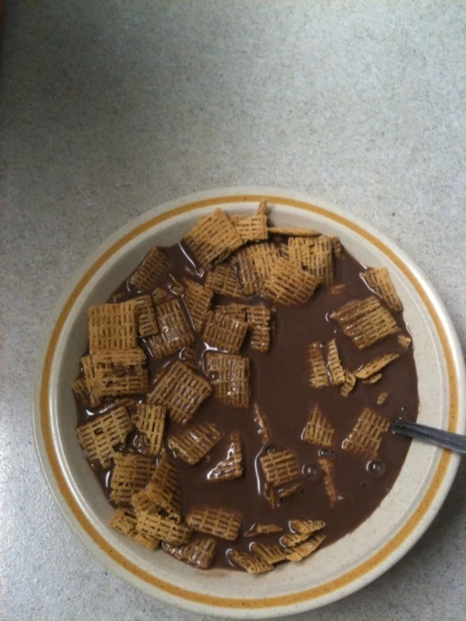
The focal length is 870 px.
Looking at the picture, what's the actual width of the bowl interior?
Answer:
The real-world width of the bowl interior is close to 15.8 cm.
Teleop here, how wide is the soggy cereal piece located at [365, 321] so I can set the jaws?
Answer:
Side to side, the width of the soggy cereal piece located at [365, 321] is about 2.2 cm.
Could you tell me how far apart the bowl interior located at [325, 557] and the soggy cereal piece located at [365, 321] really are?
Answer:
The bowl interior located at [325, 557] and the soggy cereal piece located at [365, 321] are 9.6 cm apart.
